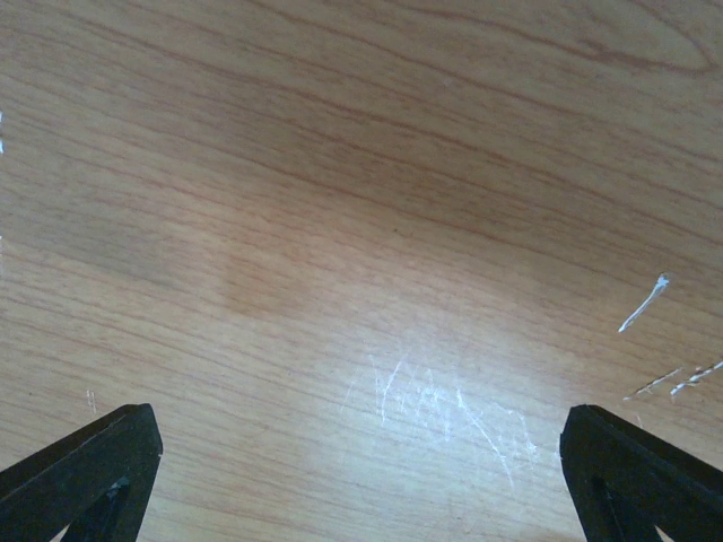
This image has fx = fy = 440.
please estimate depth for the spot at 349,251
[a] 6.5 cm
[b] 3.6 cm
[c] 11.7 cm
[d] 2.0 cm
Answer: [c]
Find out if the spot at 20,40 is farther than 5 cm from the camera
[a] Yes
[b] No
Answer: [a]
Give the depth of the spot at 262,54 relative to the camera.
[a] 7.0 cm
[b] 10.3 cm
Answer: [b]
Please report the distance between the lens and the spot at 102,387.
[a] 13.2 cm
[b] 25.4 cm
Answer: [a]
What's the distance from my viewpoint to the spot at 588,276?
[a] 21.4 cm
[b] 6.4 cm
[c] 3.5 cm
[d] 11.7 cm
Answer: [d]
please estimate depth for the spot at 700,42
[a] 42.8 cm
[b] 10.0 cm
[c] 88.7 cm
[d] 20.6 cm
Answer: [b]
